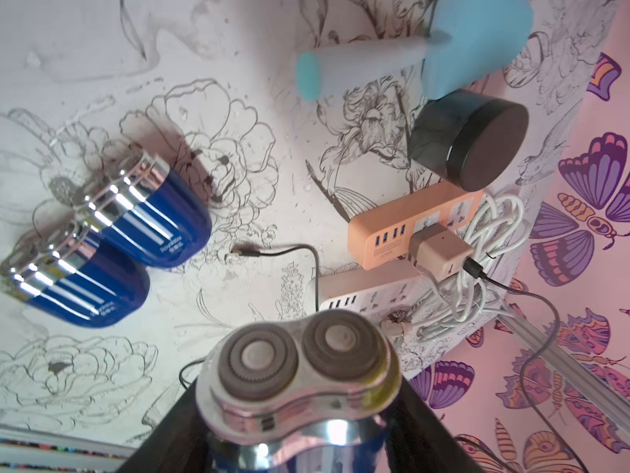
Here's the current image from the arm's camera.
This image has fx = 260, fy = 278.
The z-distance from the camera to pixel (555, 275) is 0.590 meters.
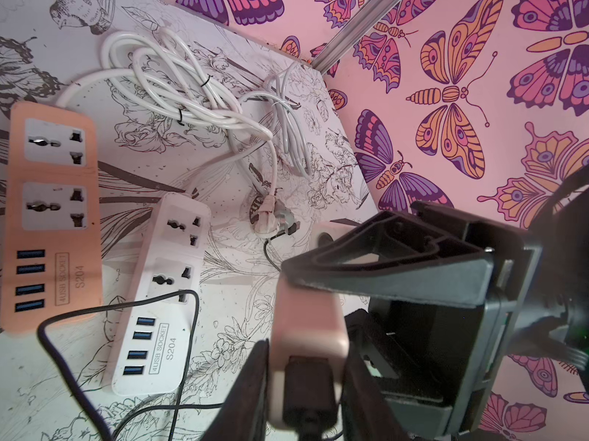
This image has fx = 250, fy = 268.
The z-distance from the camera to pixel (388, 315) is 0.148 meters.
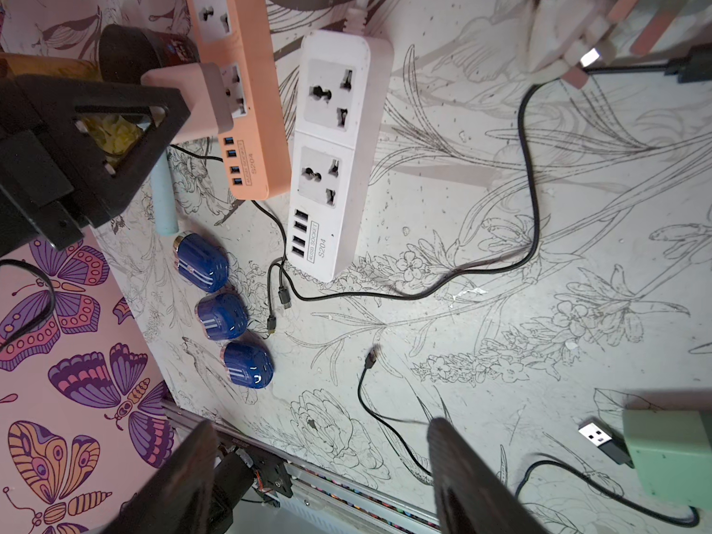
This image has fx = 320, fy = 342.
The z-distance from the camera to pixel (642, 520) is 0.240 meters.
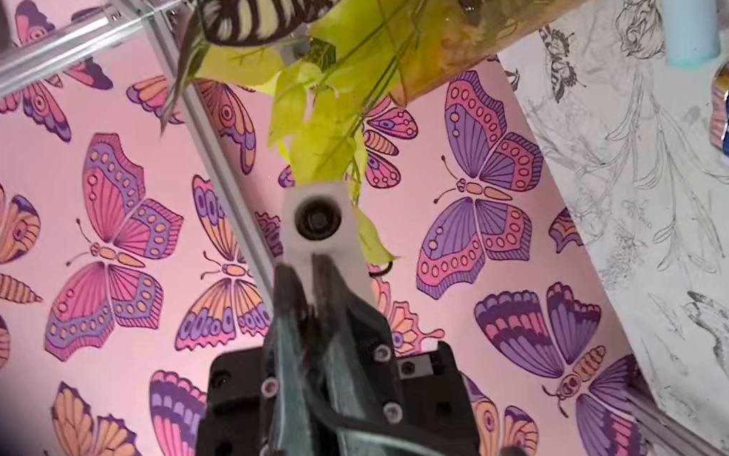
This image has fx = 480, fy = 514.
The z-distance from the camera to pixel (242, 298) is 0.699 meters.
